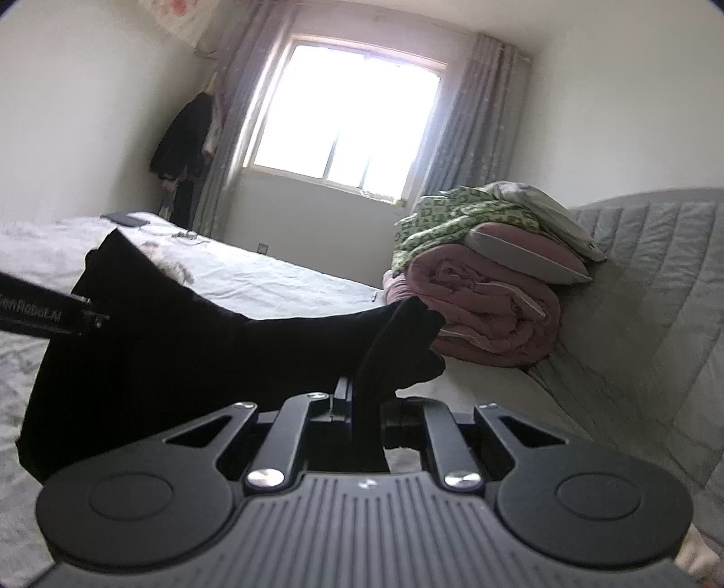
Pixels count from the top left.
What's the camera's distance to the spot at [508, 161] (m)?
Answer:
About 2.27m
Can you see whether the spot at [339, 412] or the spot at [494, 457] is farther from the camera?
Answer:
The spot at [339, 412]
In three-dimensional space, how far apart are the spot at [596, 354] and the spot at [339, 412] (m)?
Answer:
About 0.85m
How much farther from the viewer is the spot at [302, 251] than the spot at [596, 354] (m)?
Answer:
About 1.88m
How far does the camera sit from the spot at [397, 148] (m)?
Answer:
About 2.52m
